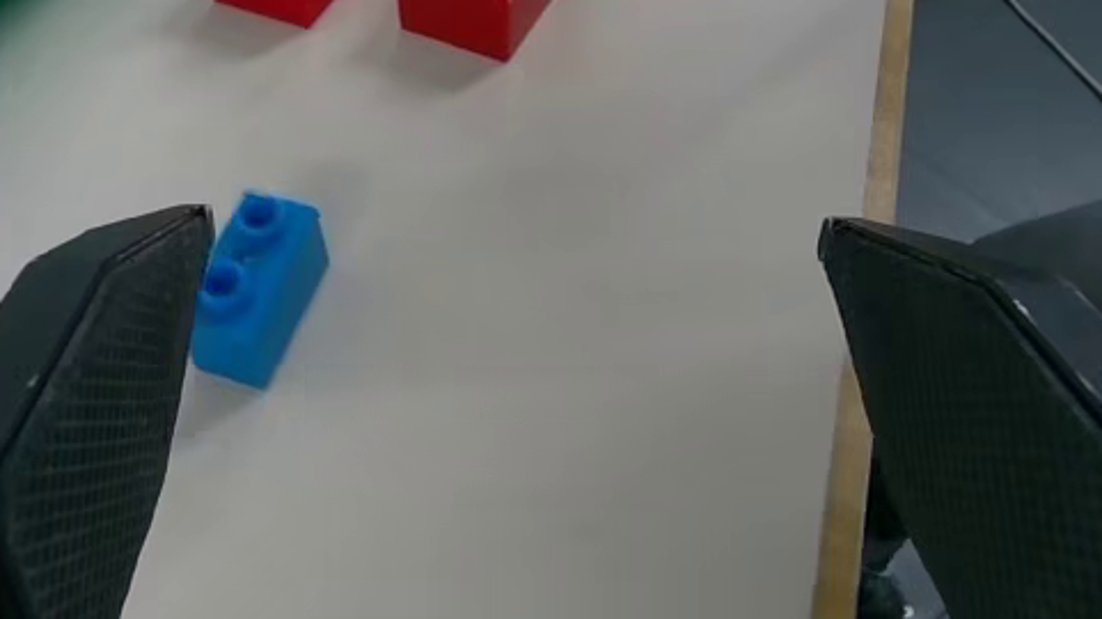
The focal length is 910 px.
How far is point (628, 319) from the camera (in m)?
0.179
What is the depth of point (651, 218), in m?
0.196
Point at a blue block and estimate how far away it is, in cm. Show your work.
Pixel: (271, 260)
Endpoints: (220, 374), (294, 202)
Size in the image = √((294 - 220)² + (374 - 202)²) = 187 px
Physical size ≈ 3.6 cm
Distance = focal length × physical size / size in the image = 910 × 3.6 / 187 = 17.5 cm
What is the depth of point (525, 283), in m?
0.188
